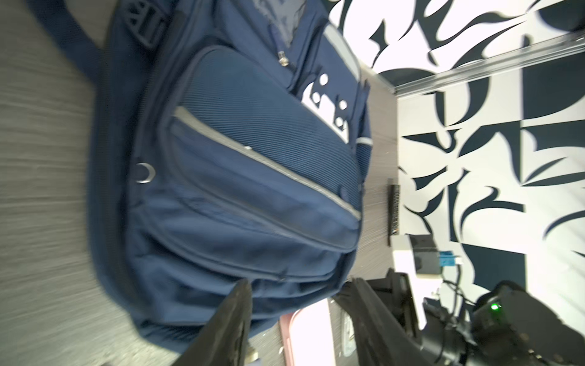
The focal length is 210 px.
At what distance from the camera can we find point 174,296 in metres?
0.175

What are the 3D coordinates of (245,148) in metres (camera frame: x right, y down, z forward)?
(-0.041, -0.029, 0.183)

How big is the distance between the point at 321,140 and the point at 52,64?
242mm

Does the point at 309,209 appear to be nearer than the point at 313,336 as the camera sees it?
Yes

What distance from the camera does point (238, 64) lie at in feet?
0.612

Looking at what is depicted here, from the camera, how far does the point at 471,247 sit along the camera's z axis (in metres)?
0.606

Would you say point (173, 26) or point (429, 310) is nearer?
point (173, 26)

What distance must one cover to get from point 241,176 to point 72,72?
161mm

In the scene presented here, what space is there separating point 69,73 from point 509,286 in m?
0.439

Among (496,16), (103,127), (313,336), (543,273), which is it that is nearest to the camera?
(103,127)

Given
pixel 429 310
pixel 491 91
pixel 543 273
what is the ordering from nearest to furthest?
pixel 429 310 → pixel 543 273 → pixel 491 91

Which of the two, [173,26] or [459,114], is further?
[459,114]

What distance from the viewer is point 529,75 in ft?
1.680

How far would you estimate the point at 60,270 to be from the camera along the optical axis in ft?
0.568

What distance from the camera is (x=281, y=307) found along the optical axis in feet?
0.778

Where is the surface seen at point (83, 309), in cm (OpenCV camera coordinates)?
(-17.5, 9.9, 18.2)

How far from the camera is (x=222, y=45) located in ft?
0.593

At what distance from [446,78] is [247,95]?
0.721 metres

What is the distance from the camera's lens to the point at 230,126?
0.178 m

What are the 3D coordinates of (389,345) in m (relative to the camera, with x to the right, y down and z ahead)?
(0.030, 0.047, 0.065)

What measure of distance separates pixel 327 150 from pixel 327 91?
3.80 inches

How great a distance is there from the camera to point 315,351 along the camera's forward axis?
34.7 cm

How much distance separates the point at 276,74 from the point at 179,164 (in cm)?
14.5
